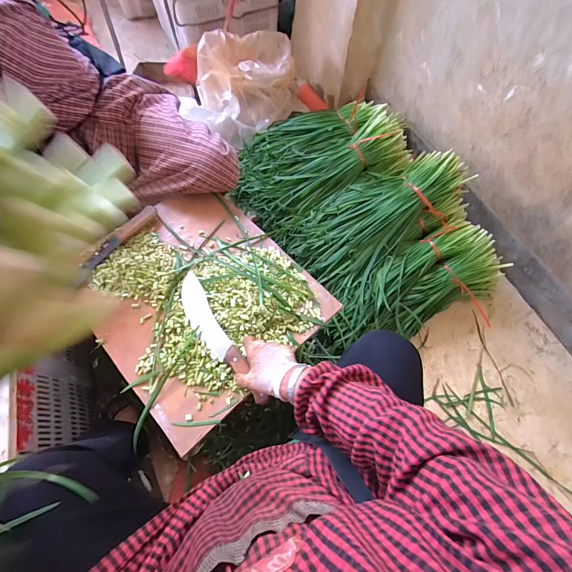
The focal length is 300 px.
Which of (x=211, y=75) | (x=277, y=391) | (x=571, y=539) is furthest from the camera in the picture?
(x=211, y=75)

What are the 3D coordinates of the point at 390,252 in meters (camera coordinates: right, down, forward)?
(0.288, -0.092, 0.832)

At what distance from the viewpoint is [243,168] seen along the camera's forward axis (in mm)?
1062

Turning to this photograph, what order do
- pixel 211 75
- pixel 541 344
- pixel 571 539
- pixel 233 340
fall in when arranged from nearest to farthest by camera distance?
1. pixel 571 539
2. pixel 233 340
3. pixel 541 344
4. pixel 211 75

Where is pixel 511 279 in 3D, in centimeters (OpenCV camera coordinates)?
(73.8, -2.1, 98.8)

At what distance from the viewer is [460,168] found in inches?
30.81

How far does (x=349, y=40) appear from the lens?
1.061m

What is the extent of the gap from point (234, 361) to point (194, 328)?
0.114 m

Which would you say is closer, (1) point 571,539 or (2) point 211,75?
(1) point 571,539

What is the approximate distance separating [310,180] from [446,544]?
0.899 m

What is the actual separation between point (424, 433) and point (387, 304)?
0.501 m

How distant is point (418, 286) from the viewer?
2.703 ft

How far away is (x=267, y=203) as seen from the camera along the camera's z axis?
99.3 centimetres

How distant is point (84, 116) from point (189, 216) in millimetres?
315

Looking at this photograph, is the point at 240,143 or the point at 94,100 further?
the point at 240,143

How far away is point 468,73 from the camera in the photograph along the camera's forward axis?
845 millimetres

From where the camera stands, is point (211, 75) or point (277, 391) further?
point (211, 75)

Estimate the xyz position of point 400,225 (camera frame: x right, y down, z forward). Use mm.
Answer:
(313, -167, 827)

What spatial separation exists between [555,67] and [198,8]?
3.811 ft

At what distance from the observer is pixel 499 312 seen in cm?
94.2

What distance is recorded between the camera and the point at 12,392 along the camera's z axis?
19.85 inches

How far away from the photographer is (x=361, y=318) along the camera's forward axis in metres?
0.817

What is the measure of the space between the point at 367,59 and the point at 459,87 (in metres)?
0.420
